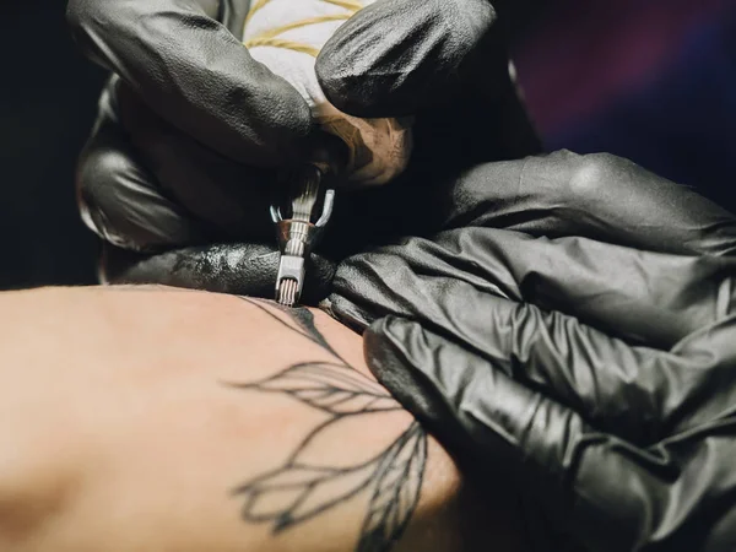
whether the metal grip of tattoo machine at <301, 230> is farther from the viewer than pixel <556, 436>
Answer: Yep.
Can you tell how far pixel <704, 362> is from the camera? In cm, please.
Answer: ~23.7 cm.
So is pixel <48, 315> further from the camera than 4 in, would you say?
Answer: Yep.
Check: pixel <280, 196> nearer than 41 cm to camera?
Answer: Yep.
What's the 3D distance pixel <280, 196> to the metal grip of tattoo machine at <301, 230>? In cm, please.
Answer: ~1.4 cm.
